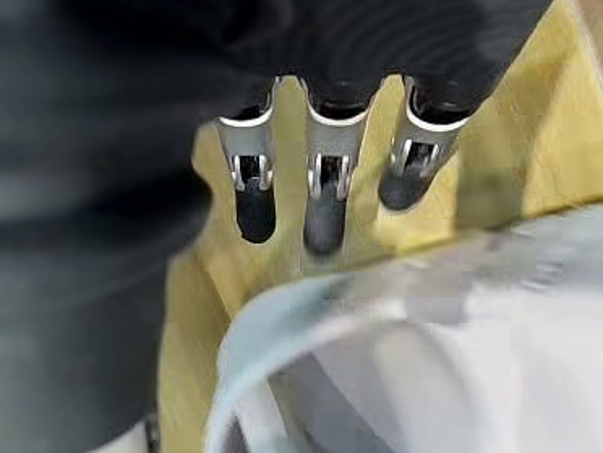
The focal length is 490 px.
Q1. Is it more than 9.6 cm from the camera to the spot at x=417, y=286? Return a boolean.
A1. True

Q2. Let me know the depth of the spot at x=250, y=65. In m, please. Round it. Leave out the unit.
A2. 0.06

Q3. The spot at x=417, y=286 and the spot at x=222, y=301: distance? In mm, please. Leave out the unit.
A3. 161

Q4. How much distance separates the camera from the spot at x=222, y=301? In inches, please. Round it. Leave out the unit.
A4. 11

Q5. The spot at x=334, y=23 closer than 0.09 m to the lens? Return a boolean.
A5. True

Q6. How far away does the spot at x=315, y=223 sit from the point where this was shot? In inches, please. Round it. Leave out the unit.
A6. 6

